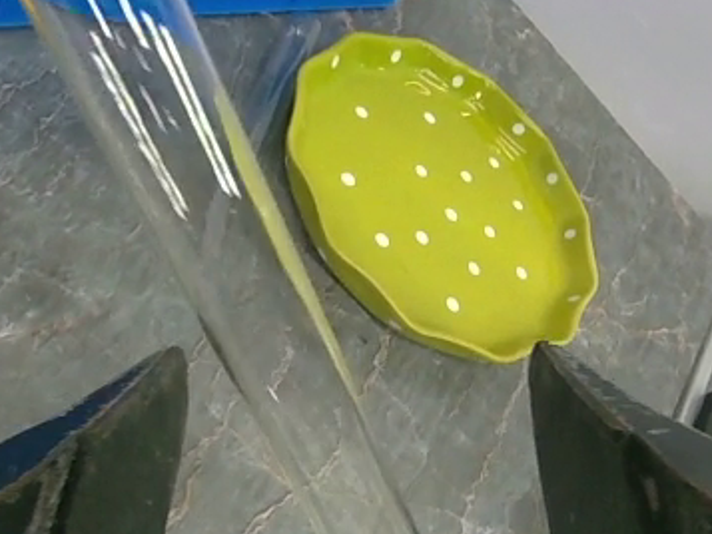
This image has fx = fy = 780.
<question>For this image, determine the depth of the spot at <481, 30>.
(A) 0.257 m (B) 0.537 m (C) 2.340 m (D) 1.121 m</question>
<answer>B</answer>
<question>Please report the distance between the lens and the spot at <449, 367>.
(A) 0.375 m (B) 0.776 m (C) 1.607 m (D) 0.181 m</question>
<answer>A</answer>
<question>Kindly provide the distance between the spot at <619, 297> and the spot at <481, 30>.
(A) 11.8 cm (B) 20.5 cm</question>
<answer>B</answer>
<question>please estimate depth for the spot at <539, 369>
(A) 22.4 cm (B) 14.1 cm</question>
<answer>B</answer>
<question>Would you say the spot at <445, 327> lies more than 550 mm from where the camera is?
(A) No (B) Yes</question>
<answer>A</answer>
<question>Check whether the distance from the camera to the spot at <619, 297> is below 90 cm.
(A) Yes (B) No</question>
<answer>A</answer>
